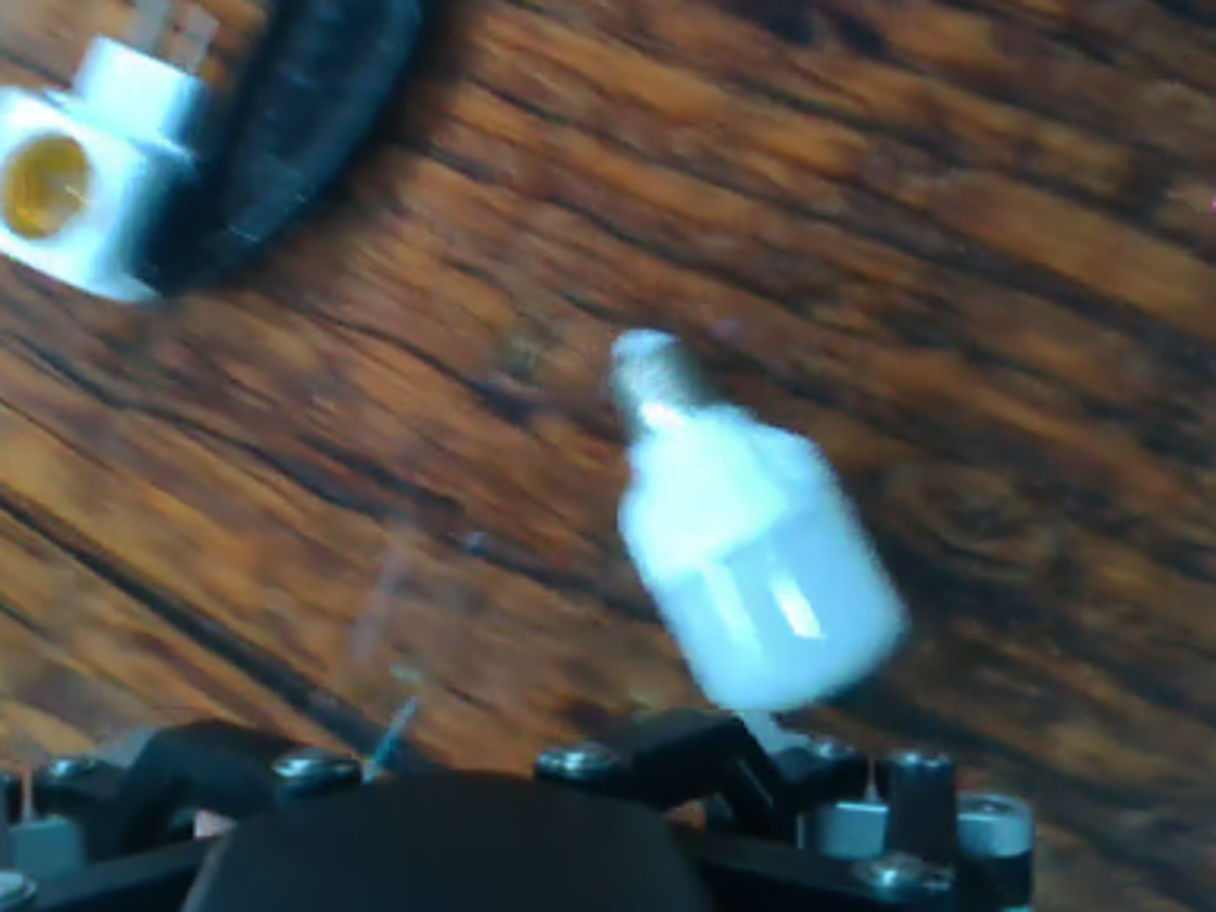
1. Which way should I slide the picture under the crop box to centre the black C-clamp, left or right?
right
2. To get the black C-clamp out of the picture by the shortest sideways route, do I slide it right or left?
left
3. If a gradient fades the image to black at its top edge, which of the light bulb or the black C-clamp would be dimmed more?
the black C-clamp
